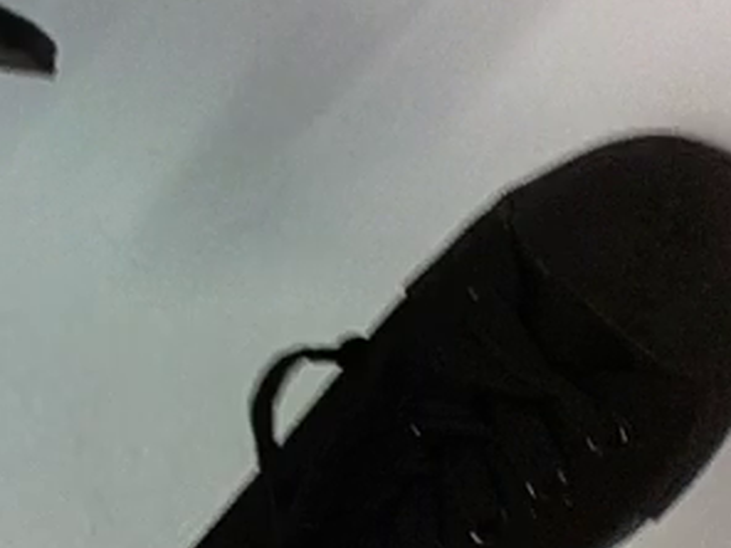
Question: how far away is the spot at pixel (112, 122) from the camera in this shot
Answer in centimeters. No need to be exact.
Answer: Close to 33 centimeters.

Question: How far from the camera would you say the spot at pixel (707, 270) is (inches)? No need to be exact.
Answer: Roughly 7 inches from the viewpoint.

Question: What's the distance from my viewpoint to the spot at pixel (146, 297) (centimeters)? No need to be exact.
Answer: The camera is 30 centimeters from the spot at pixel (146, 297).

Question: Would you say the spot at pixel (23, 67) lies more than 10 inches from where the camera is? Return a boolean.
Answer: False

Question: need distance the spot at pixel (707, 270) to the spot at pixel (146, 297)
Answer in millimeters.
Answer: Looks like 197 millimeters.

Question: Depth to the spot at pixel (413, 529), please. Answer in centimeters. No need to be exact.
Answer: 19 centimeters or so.

